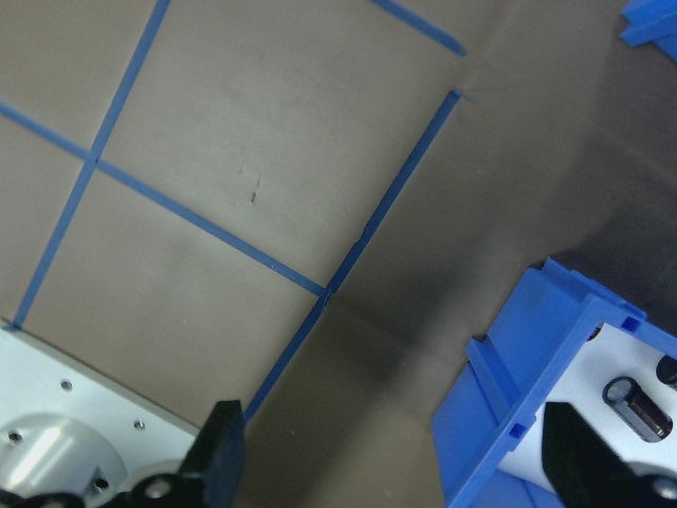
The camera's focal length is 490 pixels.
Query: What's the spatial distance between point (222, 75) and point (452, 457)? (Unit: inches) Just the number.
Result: 14
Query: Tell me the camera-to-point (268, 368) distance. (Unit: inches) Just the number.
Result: 18
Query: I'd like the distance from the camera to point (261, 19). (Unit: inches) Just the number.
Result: 16
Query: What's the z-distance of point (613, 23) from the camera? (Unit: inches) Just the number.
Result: 15
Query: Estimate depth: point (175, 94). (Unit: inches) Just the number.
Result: 16
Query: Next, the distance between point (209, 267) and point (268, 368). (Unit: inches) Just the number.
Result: 4
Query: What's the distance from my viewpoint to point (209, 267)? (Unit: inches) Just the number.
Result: 18
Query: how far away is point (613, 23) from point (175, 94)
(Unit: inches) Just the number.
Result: 14
